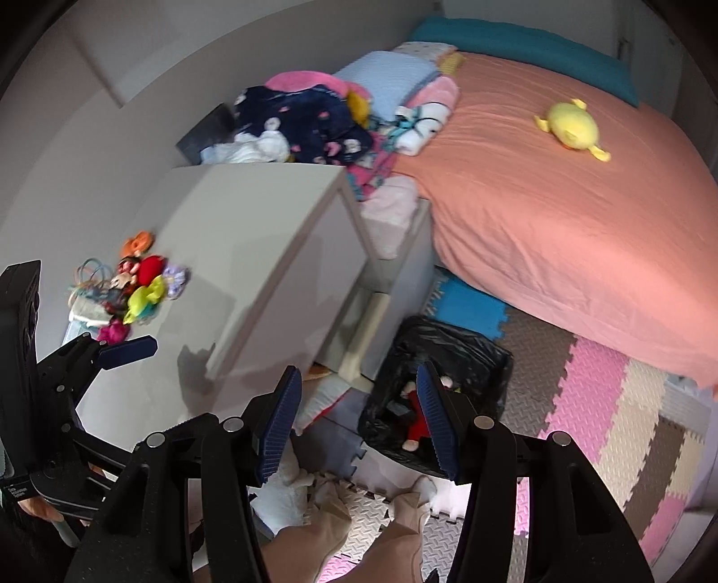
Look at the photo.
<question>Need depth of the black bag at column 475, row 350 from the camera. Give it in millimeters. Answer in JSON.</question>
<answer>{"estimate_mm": 683}</answer>
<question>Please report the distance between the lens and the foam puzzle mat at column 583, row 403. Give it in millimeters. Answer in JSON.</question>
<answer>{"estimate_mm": 668}</answer>
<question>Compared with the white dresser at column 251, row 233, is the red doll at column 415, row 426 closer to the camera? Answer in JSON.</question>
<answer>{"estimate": false}</answer>
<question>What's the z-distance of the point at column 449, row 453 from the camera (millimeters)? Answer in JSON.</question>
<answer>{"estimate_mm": 70}</answer>
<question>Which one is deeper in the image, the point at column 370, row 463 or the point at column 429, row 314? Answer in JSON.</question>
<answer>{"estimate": "point at column 429, row 314"}</answer>
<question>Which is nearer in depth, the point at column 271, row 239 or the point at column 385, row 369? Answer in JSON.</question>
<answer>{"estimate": "point at column 271, row 239"}</answer>
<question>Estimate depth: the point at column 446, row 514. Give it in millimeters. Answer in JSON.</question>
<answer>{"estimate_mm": 668}</answer>
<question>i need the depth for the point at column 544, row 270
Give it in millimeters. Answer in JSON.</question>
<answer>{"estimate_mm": 605}</answer>
